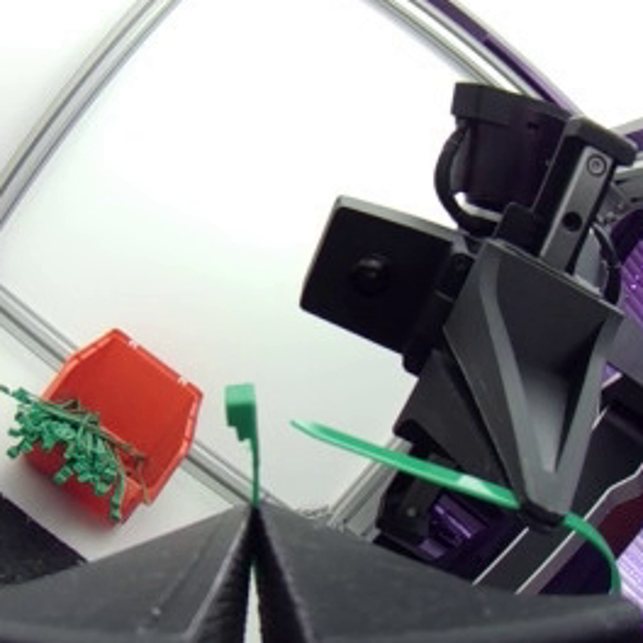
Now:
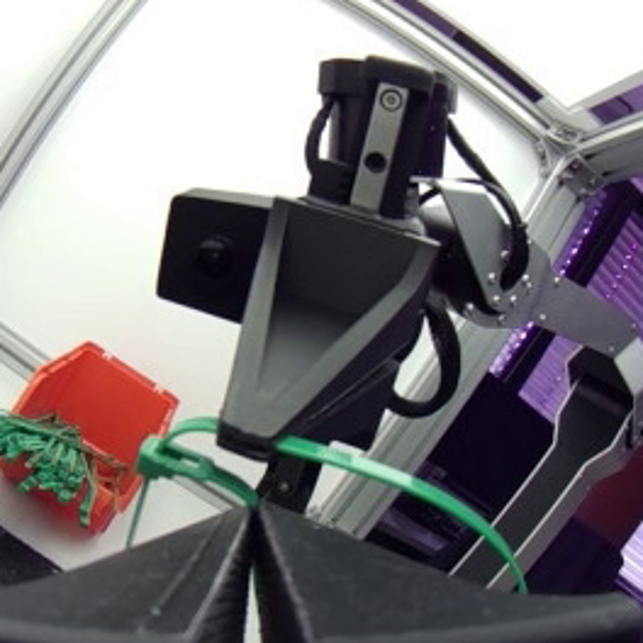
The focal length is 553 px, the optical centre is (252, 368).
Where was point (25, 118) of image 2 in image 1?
[61, 97]
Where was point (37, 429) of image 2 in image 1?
[67, 417]
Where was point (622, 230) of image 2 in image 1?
[633, 250]
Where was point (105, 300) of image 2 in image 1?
[131, 287]
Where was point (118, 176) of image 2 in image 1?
[152, 163]
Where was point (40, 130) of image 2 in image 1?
[75, 110]
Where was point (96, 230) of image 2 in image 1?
[126, 216]
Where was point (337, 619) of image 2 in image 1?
on the gripper
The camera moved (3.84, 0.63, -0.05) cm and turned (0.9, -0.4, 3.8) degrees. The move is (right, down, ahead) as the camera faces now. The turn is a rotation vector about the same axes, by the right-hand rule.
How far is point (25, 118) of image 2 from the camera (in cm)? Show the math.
Match in image 1: (61, 97)
Lens distortion: too large to triangulate
Depth by eye ≈ 72.0 cm
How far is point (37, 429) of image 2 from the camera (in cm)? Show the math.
Match in image 1: (67, 417)
Lens distortion: too large to triangulate
Depth by eye ≈ 48.5 cm
